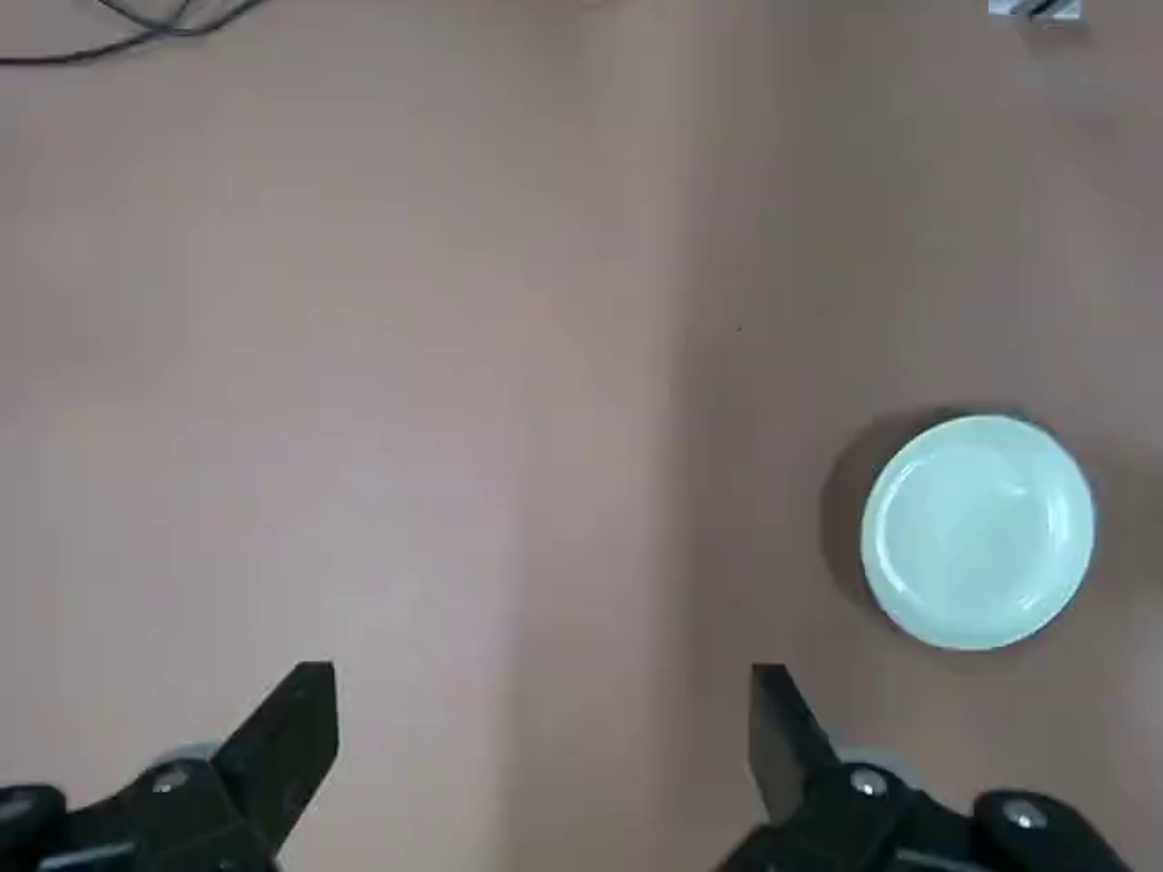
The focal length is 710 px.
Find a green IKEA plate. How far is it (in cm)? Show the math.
Pixel: (978, 513)
Edges: (978, 416), (978, 649)
Size in the image = 649 − 416 = 233 px
True size ≈ 20.0 cm
Distance from the camera = focal length × true size / size in the image = 710 × 20.0 / 233 = 60.9 cm
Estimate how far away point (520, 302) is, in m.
0.586
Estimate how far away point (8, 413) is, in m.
0.586
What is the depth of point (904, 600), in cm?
59.9
